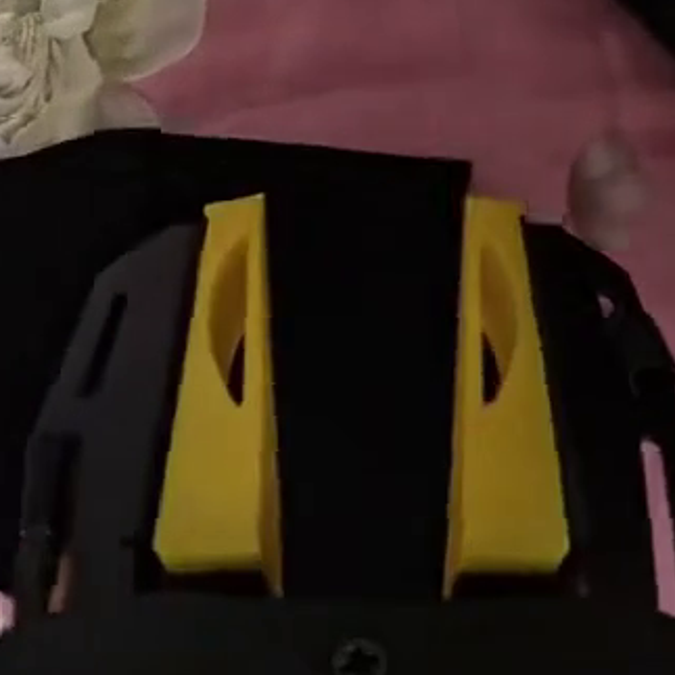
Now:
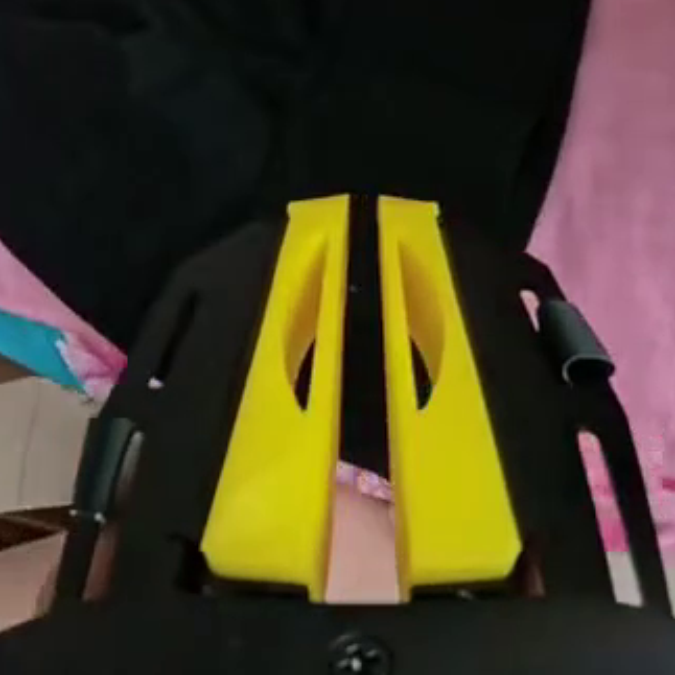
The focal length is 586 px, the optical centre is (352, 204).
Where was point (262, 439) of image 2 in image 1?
moved
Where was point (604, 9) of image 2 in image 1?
hidden
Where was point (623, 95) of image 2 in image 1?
out of view
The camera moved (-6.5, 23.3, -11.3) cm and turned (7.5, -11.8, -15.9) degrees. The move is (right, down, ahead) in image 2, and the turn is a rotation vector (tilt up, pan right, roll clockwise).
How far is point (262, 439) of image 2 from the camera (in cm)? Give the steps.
Same point in image 1: it moved, so can't triangulate
Estimated depth ≈ 7.0 cm
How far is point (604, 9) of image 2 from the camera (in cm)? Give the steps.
Same point in image 1: hidden, so can't triangulate
Estimated depth ≈ 23.9 cm
